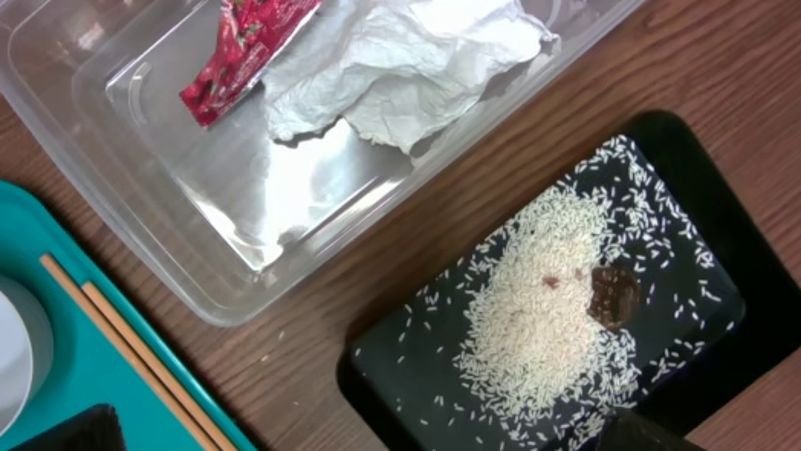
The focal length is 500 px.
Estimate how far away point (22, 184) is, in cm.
32.6
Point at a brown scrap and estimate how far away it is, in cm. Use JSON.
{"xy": [613, 292], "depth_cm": 34.4}
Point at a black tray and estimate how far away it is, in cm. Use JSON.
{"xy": [729, 223], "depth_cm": 32.7}
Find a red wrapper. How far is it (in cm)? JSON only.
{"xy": [248, 42], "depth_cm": 28.8}
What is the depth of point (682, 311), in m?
0.355
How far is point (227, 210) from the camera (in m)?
0.333
